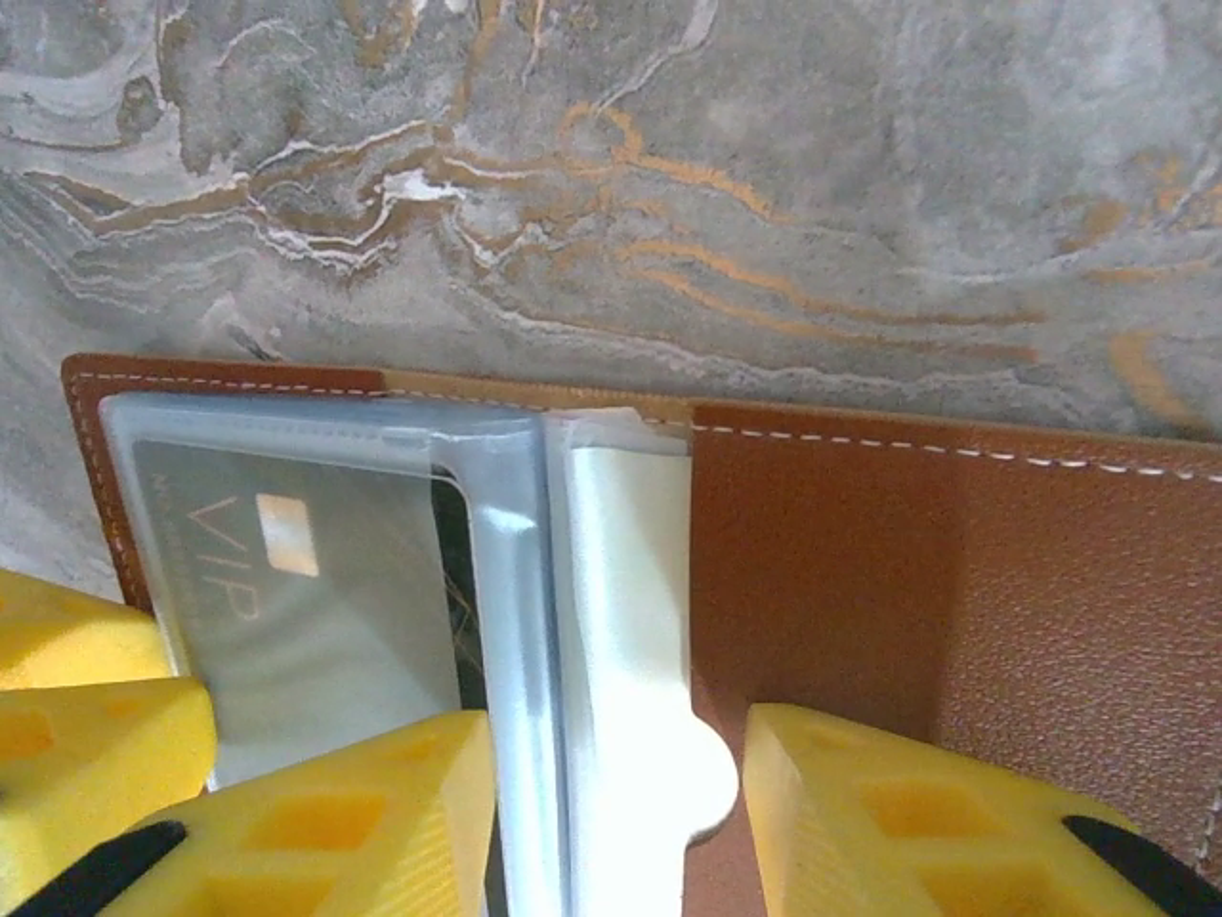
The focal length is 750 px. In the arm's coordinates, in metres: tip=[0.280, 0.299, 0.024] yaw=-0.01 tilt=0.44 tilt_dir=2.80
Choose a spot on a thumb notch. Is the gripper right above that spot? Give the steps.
Thumb notch: at (707, 780)
Spot straight below the gripper: (625, 736)
Error right in the image ≈ 0.009 m
Error up in the image ≈ -0.007 m
Image right, in the arm's axes = (cos(yaw), sin(yaw)) = (cos(-0.01), sin(-0.01)) = (1.000, -0.010)
Image up, in the arm's axes = (-sin(yaw), cos(yaw)) = (0.010, 1.000)
Move = error right · image right + error up · image up = 0.009 · (1.000, -0.010) + (-0.007) · (0.010, 1.000) = (0.009, -0.007) m
Target = tip + move = (0.280, 0.299) + (0.009, -0.007) = (0.289, 0.292) m
Distance to move = √(0.009² + (-0.007)²) = 0.011 m
Lined up (within 0.02 m)? 0.011 < 0.02, so yes
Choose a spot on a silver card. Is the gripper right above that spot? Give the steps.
Silver card: at (306, 593)
Spot straight below the gripper: (625, 736)
Error right in the image ≈ -0.041 m
Error up in the image ≈ 0.017 m
Image right, in the arm's axes = (cos(yaw), sin(yaw)) = (cos(-0.01), sin(-0.01)) = (1.000, -0.010)
Image up, in the arm's axes = (-sin(yaw), cos(yaw)) = (0.010, 1.000)
Move = error right · image right + error up · image up = -0.041 · (1.000, -0.010) + 0.017 · (0.010, 1.000) = (-0.041, 0.017) m
Target = tip + move = (0.280, 0.299) + (-0.041, 0.017) = (0.239, 0.316) m
Distance to move = √((-0.041)² + 0.017²) = 0.044 m
Lined up (within 0.02 m)? 0.044 ≥ 0.02, so no
